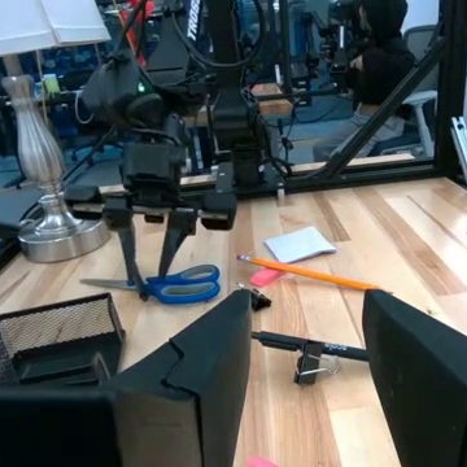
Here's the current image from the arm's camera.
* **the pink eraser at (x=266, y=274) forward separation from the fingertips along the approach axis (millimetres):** 362
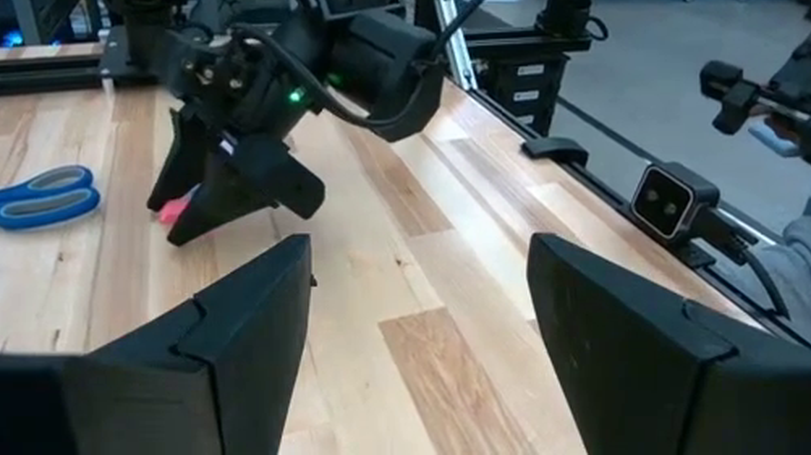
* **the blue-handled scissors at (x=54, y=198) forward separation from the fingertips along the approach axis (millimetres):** 271
